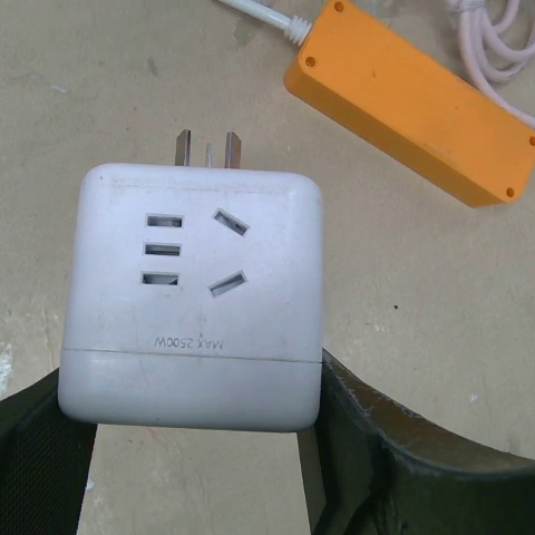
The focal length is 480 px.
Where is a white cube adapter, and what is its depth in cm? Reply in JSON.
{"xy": [193, 351], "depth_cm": 9.8}
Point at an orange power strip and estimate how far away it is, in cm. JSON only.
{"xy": [360, 75], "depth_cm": 26.5}
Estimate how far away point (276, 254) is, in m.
0.103
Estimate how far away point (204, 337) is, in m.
0.099
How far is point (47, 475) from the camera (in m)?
0.096
